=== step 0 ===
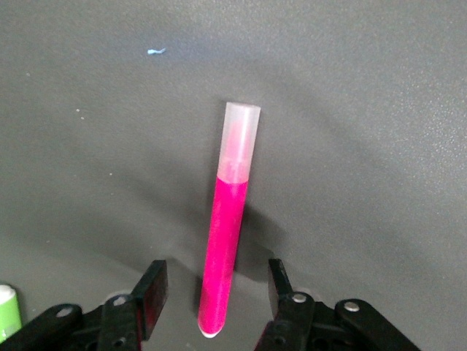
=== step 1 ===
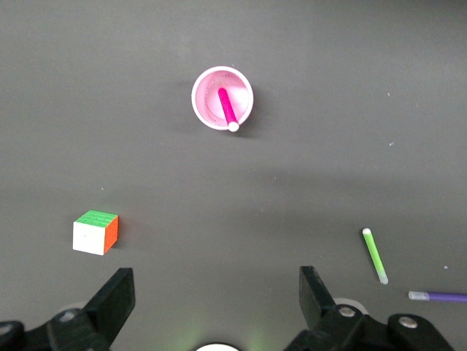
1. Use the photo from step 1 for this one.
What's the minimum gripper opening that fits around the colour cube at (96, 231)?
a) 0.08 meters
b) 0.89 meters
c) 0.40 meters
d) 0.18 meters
a
